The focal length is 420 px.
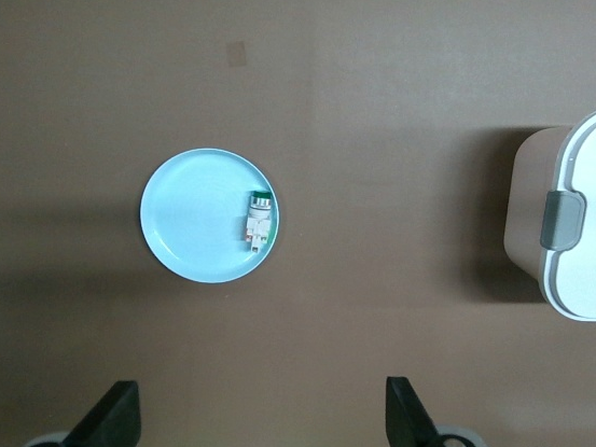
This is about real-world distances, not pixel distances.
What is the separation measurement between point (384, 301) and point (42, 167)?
1.670 ft

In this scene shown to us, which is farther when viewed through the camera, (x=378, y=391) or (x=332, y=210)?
(x=378, y=391)

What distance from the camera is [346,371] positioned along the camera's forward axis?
0.638m

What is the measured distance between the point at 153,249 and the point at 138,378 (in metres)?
0.212

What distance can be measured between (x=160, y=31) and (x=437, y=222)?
17.63 inches

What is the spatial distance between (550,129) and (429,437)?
20.86 inches

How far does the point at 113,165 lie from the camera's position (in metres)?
0.553

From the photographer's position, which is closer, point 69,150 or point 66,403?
point 69,150

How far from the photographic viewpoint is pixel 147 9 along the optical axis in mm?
516

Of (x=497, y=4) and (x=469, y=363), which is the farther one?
(x=469, y=363)

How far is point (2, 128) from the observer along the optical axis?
1.751ft

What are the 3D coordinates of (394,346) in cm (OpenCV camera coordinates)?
(14.8, 18.7, 63.4)

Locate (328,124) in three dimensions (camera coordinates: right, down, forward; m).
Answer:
(0.040, -0.132, 0.560)

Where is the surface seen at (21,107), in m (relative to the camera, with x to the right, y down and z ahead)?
(-0.357, -0.150, 0.530)

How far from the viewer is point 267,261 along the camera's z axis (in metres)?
0.594

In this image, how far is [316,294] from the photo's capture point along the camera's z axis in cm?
60.9

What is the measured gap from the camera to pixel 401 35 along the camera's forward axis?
1.776ft

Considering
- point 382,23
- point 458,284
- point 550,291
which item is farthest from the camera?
point 458,284

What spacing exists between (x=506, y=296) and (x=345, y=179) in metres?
0.306

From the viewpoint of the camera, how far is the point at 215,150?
54.5 centimetres

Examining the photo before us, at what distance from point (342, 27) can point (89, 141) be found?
360 mm

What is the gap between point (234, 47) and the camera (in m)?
0.532

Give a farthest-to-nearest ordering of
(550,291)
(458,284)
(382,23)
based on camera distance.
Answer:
(458,284)
(382,23)
(550,291)
